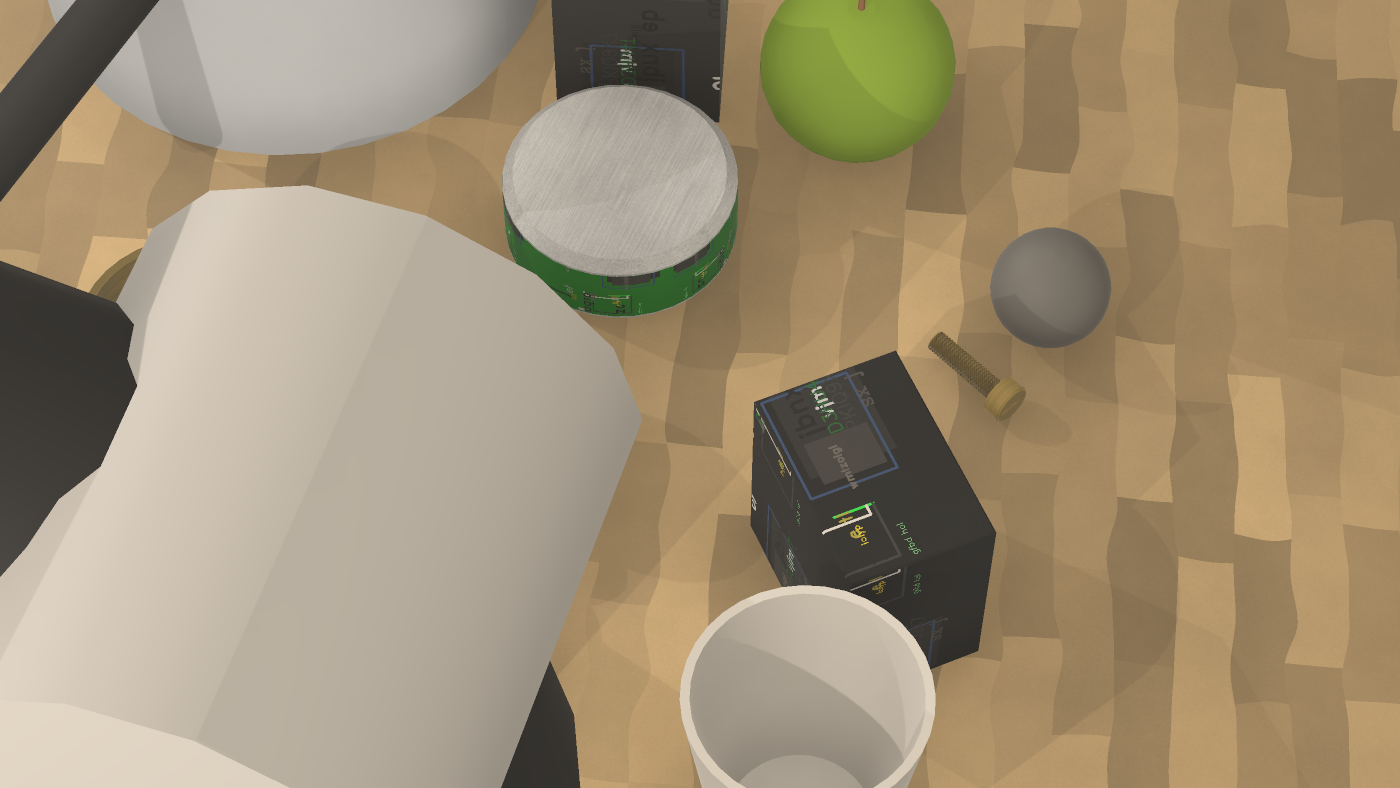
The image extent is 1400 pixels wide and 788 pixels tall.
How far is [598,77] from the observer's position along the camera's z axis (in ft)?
4.032

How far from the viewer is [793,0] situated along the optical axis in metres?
1.208

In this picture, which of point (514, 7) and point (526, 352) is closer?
point (526, 352)

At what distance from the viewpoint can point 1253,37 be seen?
4.169ft

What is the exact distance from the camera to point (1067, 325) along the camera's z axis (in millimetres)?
1166

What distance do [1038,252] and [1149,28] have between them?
0.151 meters

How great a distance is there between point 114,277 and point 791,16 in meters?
0.267

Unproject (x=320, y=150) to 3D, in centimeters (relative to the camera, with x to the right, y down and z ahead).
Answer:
(-14.2, -9.1, 123.9)

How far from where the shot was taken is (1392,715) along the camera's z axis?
111.4 centimetres

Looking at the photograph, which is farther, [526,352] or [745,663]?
[745,663]

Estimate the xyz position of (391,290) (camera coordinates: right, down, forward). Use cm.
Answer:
(-4.7, -1.6, 51.0)

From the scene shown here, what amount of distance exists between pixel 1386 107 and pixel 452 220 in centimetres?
35.4

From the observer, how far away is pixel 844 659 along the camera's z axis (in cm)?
105.5

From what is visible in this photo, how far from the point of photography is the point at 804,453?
3.524 ft

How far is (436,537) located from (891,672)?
1.829 feet

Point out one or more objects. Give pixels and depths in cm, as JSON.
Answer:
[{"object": "ball", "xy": [1050, 287], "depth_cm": 116.1}, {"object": "bolt", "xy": [980, 378], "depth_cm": 117.4}]

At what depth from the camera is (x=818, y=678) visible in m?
1.067

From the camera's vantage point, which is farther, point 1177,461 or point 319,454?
point 1177,461
